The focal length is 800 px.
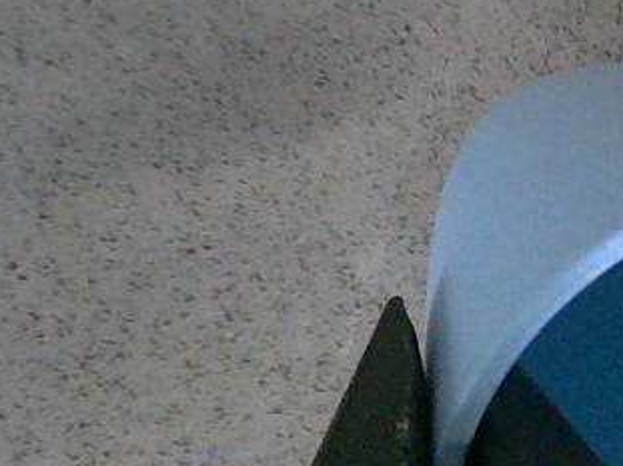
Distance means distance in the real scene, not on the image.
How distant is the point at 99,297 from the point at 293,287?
0.06 metres

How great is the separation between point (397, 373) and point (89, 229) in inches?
8.06

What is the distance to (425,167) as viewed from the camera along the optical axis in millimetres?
266

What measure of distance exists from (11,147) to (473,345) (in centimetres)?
22.8

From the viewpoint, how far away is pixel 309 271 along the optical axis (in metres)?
0.27

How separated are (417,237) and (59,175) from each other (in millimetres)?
121

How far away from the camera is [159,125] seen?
0.27m

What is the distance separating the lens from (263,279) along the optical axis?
268mm

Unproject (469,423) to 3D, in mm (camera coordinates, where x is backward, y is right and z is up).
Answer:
(-76, 15, -18)

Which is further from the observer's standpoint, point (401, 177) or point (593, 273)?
point (401, 177)

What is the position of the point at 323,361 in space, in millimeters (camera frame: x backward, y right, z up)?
(-268, 4, -42)

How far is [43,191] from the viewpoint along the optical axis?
0.27 metres

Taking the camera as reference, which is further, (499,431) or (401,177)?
(401,177)

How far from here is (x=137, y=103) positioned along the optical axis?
0.27 m

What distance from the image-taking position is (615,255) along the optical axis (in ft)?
0.22

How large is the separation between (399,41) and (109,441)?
16.4 centimetres

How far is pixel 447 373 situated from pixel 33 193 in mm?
218

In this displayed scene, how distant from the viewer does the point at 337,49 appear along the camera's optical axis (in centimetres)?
26.8

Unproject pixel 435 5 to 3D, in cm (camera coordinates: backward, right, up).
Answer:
(-26.6, 4.2, 7.8)

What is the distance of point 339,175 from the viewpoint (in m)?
0.27

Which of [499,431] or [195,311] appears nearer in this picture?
[499,431]
